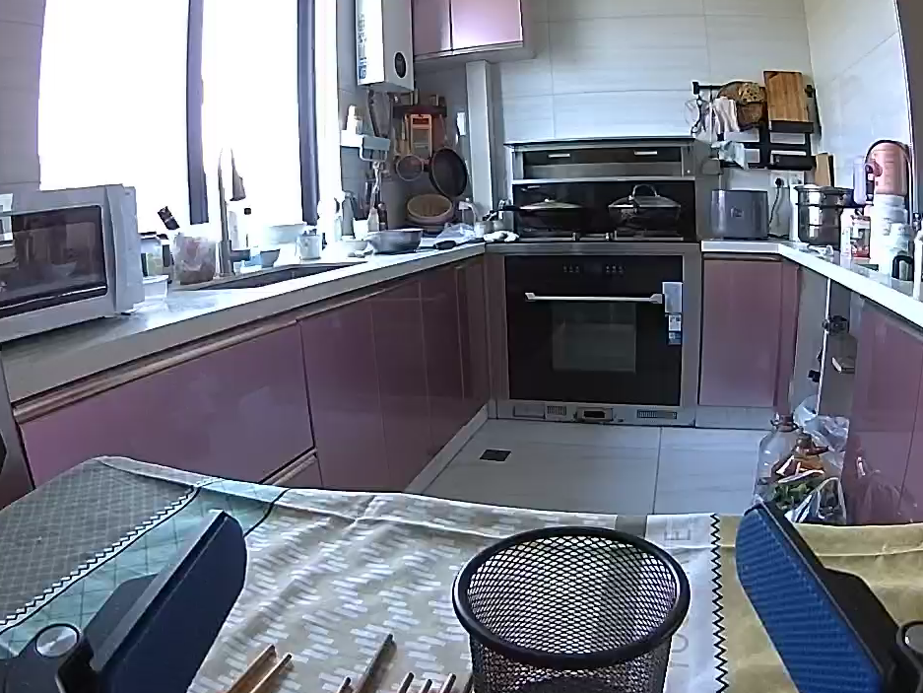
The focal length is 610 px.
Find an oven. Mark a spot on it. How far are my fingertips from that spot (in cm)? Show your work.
Where the fingertips would meet: at (491, 514), depth ≈ 12.9 cm
Oven: at (601, 320), depth ≈ 251.1 cm
Ahead = object depth − fingertip depth = 251.1 − 12.9 = 238.2 cm
Right of the fingertips ≈ 47.9 cm
Down from the fingertips ≈ -14.8 cm
Straight-line distance = √(ahead² + right² + down²) = √(238.2² + 47.9² + (-14.8)²) = 243.4 cm
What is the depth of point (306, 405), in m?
1.349
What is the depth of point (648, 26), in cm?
264.2
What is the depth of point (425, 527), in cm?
43.3
